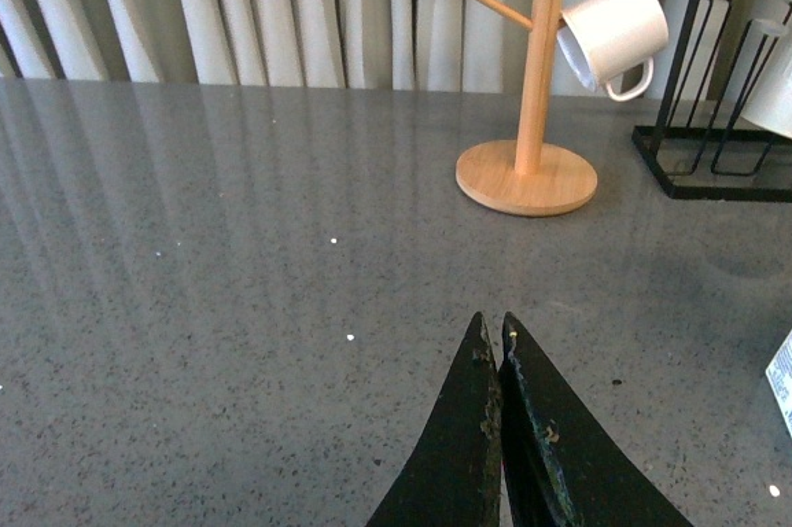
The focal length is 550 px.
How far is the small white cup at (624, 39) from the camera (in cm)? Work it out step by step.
True span ≈ 7.9 cm
Endpoints: (571, 66), (665, 20)
Span in pixels = √((665 − 571)² + (66 − 20)²) = 105 px
Distance = focal length × true span ÷ span in pixels = 550 × 7.9 ÷ 105 = 41.4 cm
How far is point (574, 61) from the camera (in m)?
0.46
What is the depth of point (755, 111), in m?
0.45
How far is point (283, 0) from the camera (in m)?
0.64
